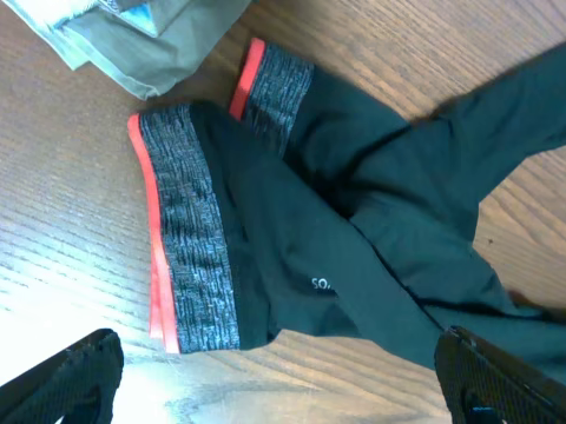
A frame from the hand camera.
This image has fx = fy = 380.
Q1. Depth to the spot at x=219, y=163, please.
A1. 21.6 cm.

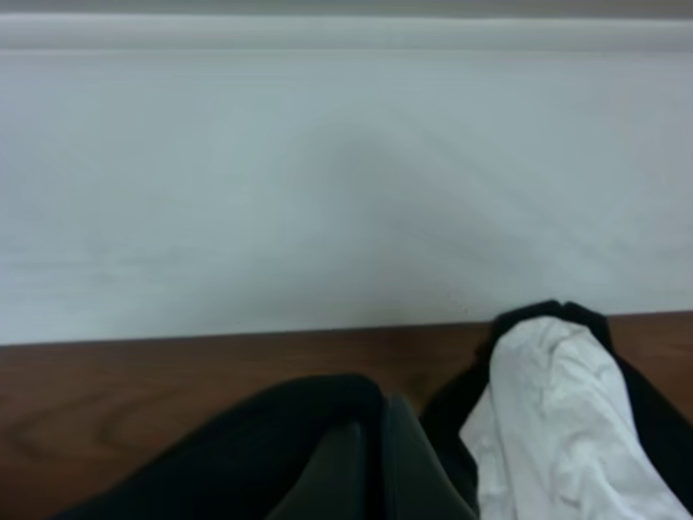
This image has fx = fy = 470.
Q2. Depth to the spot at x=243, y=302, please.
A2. 52.4 cm.

